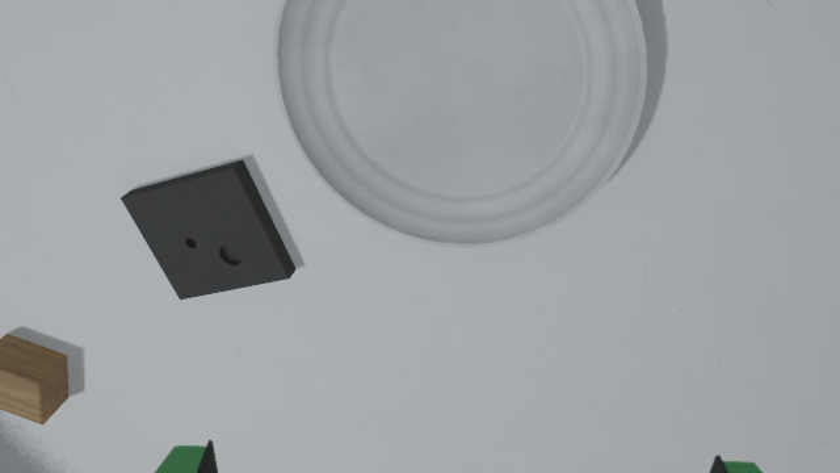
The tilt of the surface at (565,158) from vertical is 75 degrees.
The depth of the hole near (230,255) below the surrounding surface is 0.4 centimeters.
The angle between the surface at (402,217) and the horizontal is 22 degrees.
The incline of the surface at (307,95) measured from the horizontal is 18 degrees.
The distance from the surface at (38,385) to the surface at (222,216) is 18.5 centimeters.
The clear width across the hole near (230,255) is 1.3 centimeters.
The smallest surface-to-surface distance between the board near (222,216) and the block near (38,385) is 11.8 centimeters.
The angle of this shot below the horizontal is 58 degrees.
